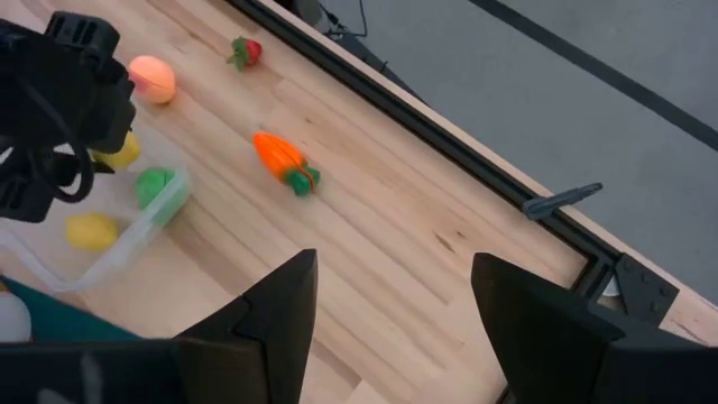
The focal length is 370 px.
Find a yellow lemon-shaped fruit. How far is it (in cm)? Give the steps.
Pixel: (91, 229)
Edges: (91, 213), (91, 250)
Size in the image = 250 - 213 = 37 px
True size: about 4.0 cm
Depth = focal length * true size / size in the image = 370 * 4.0 / 37 = 40.0 cm
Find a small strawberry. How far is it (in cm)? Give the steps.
Pixel: (245, 46)
Edges: (239, 69), (249, 39)
Size in the image = sqrt((249 - 239)^2 + (69 - 39)^2) = 32 px
True size: about 3.8 cm
Depth = focal length * true size / size in the image = 370 * 3.8 / 32 = 43.9 cm
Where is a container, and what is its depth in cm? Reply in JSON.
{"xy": [71, 268], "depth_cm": 40.9}
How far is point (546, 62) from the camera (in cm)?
138.7
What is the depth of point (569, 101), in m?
1.341
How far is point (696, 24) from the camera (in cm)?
140.5
